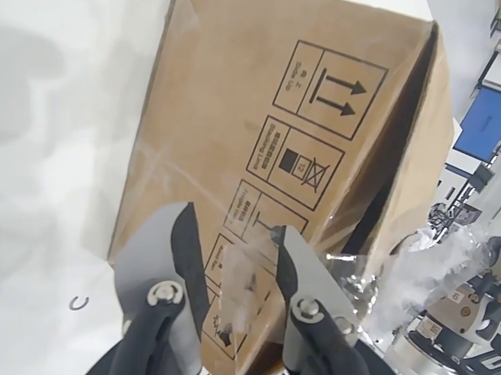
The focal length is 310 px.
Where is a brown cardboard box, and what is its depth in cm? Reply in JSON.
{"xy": [305, 111], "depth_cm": 15.3}
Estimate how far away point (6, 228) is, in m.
0.20
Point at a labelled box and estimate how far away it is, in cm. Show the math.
Pixel: (287, 158)
Edge pixels: (278, 188), (306, 133)
Apparent size = √((306 - 278)² + (188 - 133)²) = 62 px
Physical size ≈ 3.2 cm
Distance from the camera = focal length · physical size / apparent size = 310 · 3.2 / 62 = 16.0 cm
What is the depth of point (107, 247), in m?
0.28
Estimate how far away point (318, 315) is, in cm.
8.6
